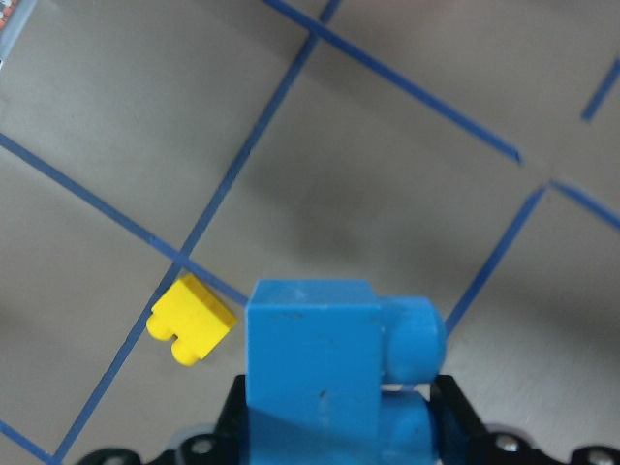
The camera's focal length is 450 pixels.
Operator: what depth is the surface at x=600, y=353 at
Robot: 16.0 inches.
Operator: How far does the surface at x=509, y=285 lie from the point of view of this shot?
Robot: 16.1 inches.
Operator: Let me check the distance from the surface at x=73, y=415 to the surface at x=509, y=285.
Robot: 17.2 inches.
Operator: Distance between the surface at x=600, y=353 and the surface at x=197, y=224 please
Robot: 15.3 inches.
